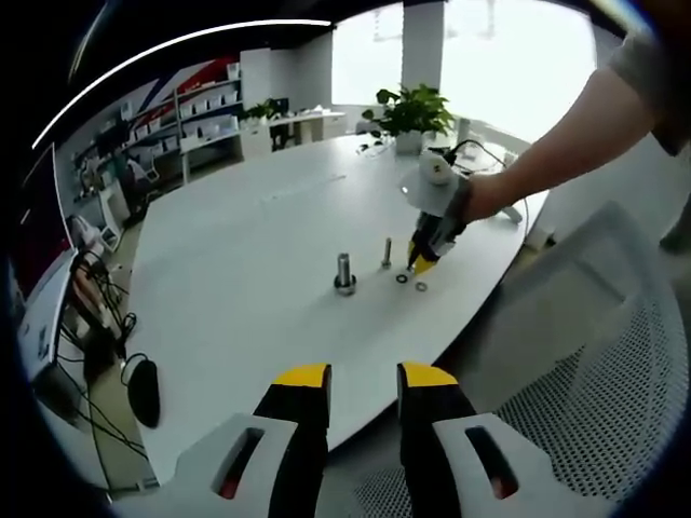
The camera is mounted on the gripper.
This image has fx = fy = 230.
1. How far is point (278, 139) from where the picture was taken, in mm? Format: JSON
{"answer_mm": 3389}
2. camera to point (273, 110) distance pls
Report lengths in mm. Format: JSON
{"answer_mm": 2778}
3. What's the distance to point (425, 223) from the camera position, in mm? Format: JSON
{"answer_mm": 371}
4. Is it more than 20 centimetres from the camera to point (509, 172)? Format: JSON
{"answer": true}
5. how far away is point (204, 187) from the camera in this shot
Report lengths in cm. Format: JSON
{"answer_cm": 77}
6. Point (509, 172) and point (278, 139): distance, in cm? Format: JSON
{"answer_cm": 409}
